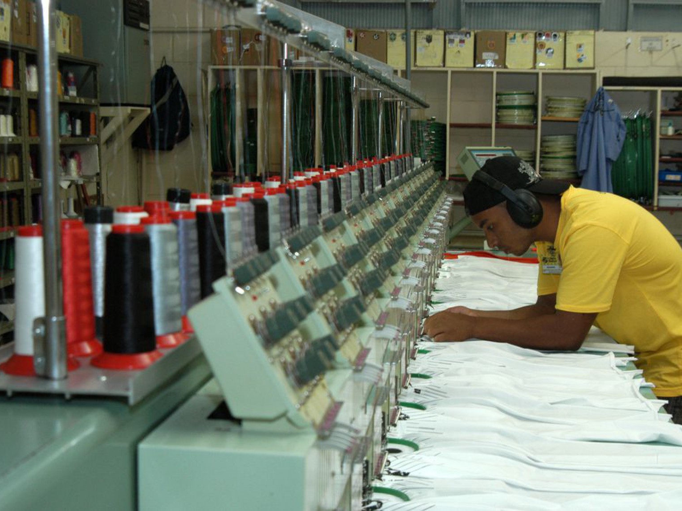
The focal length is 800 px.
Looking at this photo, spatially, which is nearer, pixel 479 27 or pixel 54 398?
pixel 54 398

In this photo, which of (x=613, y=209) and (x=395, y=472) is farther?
(x=613, y=209)

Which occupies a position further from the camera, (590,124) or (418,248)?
(590,124)

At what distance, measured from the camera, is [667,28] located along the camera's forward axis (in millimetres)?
8337

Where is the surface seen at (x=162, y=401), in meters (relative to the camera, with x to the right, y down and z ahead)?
(-0.23, 0.19, 1.05)

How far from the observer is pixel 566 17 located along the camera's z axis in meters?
8.53

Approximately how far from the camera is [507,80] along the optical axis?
296 inches

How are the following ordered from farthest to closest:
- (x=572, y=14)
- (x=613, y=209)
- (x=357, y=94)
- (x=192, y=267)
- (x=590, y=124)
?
(x=572, y=14)
(x=590, y=124)
(x=357, y=94)
(x=613, y=209)
(x=192, y=267)

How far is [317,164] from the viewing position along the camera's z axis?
253 cm

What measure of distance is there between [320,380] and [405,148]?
3.65 metres

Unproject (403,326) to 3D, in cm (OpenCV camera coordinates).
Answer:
(14, 16, 180)

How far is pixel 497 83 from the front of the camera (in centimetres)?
756

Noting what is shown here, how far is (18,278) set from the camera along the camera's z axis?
1.01m

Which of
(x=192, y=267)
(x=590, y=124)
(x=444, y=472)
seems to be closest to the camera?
(x=192, y=267)

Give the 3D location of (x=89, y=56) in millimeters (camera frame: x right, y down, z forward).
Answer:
(-1764, -1398, 5637)

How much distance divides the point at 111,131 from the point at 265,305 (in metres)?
2.37

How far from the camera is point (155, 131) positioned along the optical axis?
1264mm

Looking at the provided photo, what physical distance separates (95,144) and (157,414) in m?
4.81

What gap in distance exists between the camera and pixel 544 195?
250cm

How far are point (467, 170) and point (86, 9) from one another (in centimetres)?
319

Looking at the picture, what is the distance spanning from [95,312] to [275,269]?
9.7 inches

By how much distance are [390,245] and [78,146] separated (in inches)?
161

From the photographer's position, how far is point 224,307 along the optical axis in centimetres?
92
